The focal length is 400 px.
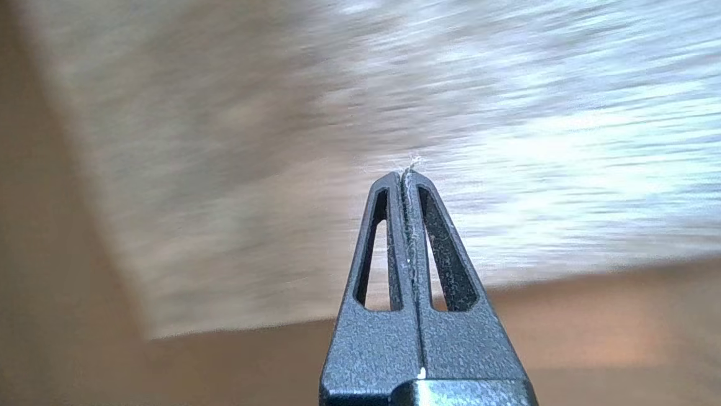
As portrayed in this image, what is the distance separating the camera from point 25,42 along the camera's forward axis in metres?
0.408

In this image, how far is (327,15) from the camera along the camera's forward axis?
0.904ft

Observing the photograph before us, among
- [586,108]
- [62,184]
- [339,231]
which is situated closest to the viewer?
[586,108]

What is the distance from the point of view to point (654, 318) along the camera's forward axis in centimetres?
23.9

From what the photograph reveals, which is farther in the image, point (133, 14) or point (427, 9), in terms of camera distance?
point (133, 14)

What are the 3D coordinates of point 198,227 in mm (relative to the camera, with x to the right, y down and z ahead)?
(-148, 22, 367)

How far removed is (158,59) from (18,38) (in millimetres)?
192

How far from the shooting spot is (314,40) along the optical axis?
283 millimetres

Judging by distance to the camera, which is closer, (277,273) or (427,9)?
(427,9)

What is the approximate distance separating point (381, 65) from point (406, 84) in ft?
0.070

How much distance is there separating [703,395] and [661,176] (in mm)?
139

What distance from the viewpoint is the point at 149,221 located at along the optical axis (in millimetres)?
392

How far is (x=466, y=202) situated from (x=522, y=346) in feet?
0.361

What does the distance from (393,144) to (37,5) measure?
376mm

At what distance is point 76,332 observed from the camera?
49.5 cm

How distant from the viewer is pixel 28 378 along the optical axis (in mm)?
563

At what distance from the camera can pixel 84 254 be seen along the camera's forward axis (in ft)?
1.485

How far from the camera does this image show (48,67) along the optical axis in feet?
1.323

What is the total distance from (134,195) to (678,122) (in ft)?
1.422

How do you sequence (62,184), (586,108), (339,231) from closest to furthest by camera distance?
(586,108) < (339,231) < (62,184)

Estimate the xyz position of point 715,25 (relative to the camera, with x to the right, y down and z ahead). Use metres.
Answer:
(0.178, -0.089, 0.196)

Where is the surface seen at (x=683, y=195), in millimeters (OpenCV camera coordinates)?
(178, -4, 216)

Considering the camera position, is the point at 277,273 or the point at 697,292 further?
the point at 277,273
